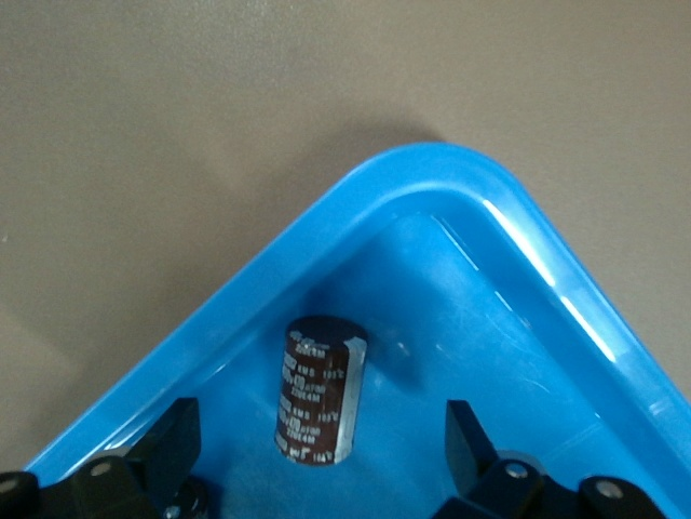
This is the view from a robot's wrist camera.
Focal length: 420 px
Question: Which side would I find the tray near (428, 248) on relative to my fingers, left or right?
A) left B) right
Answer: B

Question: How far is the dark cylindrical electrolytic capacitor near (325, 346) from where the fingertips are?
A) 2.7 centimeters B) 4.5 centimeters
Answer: B

